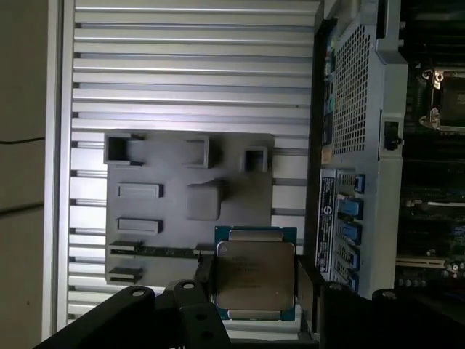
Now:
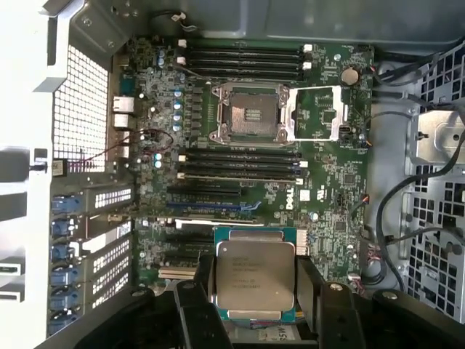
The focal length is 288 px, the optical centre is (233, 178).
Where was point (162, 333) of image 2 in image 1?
on the gripper
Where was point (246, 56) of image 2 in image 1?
[457, 40]
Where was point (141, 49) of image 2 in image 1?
hidden
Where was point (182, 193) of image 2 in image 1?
hidden
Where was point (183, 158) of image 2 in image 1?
hidden
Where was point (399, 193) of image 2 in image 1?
out of view
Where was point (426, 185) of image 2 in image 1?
out of view
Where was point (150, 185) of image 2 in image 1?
hidden
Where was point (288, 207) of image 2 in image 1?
out of view
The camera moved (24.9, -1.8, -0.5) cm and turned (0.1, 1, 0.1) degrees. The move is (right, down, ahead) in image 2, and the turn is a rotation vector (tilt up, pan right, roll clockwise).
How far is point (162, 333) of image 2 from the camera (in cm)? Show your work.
Match in image 1: it moves with the camera, so can't triangulate
Depth by eye ≈ 10.2 cm
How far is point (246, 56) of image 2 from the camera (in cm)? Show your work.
Match in image 1: (457, 40)
Lens distortion: small
With the camera's turn undone = (457, 40) rotated by (-0.1, -1, -0.1) degrees = (449, 42)
Shift in x = 449 - 246 = 203 px
Pixels from centre = 449 - 233 = 216 px
Depth = (focal length · move right - pixels from centre · move ahead) / shift = (288 · 24.9 - 216 · (-0.5)) / 203 = (7171.2 - (-108)) / 203 = 7279.2 / 203 = 35.9 cm
